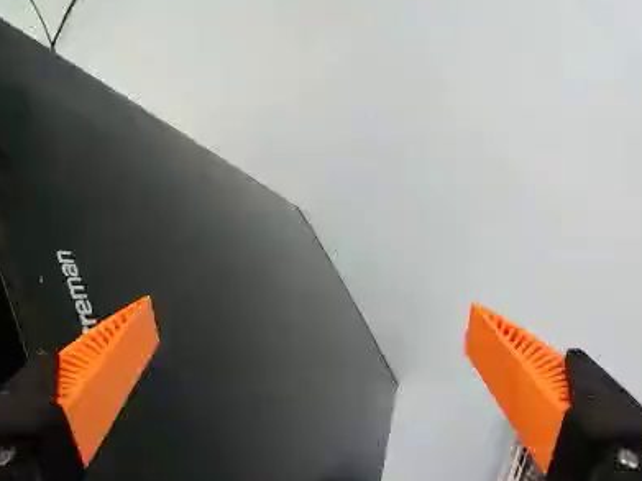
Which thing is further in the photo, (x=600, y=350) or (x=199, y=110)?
(x=199, y=110)

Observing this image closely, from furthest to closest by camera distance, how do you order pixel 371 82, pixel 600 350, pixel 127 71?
pixel 127 71
pixel 371 82
pixel 600 350

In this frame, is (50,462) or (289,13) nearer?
(50,462)

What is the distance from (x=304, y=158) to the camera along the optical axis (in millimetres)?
966

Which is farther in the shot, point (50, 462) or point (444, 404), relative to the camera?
point (444, 404)

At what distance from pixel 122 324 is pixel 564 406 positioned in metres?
0.155

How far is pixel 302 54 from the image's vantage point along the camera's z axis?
39.27 inches

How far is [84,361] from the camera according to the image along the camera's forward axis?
0.135 metres

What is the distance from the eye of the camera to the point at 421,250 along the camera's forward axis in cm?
87.6

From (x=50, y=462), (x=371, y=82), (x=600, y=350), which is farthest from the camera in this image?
(x=371, y=82)

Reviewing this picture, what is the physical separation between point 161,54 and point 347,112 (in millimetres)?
588

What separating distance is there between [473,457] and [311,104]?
2.828 feet

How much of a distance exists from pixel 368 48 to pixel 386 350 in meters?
0.722

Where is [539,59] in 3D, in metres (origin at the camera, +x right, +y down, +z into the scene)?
(0.483, -0.401, 0.858)

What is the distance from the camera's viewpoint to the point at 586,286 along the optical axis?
0.792 m

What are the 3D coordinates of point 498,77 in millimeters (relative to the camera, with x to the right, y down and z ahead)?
(399, -367, 874)

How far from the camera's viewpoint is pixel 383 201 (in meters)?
0.908

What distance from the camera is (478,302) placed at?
0.838 meters

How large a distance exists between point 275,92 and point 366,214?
404 millimetres

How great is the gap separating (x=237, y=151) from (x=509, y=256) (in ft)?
2.280

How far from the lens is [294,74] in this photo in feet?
3.268

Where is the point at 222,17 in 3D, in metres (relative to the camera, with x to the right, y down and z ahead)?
(-0.276, -0.626, 1.068)

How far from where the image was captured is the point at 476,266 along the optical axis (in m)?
0.845
